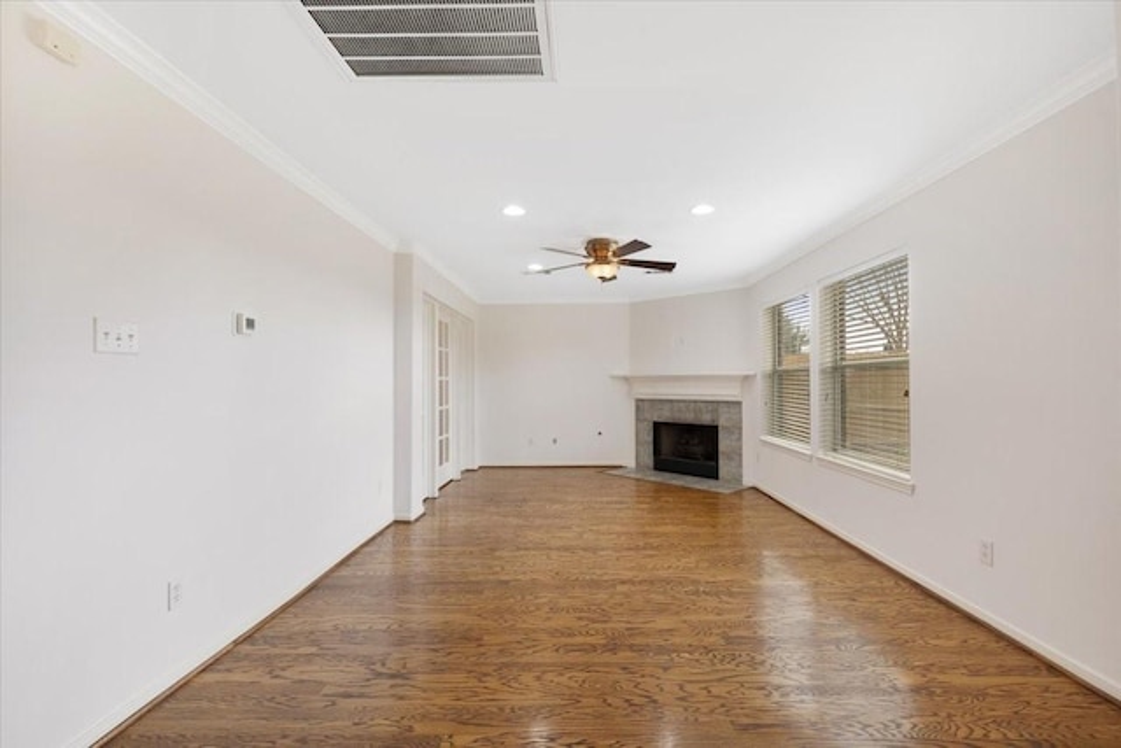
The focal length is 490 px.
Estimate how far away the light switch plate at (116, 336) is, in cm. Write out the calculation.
Edges: (93, 336), (138, 336)
Actual span ≈ 16.2 cm
Span in pixels = 138 - 93 = 45 px
Distance from the camera = focal length × actual span / span in pixels = 490 × 16.2 / 45 = 176.4 cm
